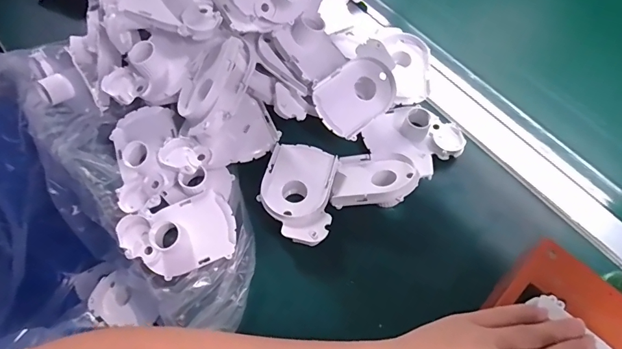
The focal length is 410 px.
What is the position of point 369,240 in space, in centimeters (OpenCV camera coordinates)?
(5.4, 6.0, 37.3)

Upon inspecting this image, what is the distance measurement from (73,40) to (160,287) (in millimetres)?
259

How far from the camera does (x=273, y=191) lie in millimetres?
384

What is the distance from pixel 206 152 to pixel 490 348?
28.6 cm

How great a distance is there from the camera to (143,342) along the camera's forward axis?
279 mm

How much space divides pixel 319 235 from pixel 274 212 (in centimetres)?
4.6

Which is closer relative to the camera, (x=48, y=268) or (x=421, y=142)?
(x=421, y=142)

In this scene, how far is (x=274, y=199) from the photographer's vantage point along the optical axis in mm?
380

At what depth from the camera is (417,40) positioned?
1.518 ft

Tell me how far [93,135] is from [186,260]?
0.596ft

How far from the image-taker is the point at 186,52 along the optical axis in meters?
0.386

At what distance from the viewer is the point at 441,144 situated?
42.5cm

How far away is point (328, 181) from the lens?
15.25 inches

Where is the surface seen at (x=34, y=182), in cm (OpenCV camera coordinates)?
(-36.4, 1.1, 53.8)

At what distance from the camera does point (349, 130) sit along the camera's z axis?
40.9cm

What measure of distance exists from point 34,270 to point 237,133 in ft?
1.646

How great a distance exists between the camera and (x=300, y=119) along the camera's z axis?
0.417 metres

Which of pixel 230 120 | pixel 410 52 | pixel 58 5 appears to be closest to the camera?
pixel 230 120

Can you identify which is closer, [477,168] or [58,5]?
[477,168]

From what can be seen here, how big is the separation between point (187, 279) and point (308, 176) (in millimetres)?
145

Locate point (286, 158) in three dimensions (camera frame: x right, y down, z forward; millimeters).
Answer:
(-25, -16, 402)

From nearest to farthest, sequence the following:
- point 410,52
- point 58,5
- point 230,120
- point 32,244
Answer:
point 230,120 → point 410,52 → point 58,5 → point 32,244

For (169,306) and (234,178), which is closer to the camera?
(169,306)
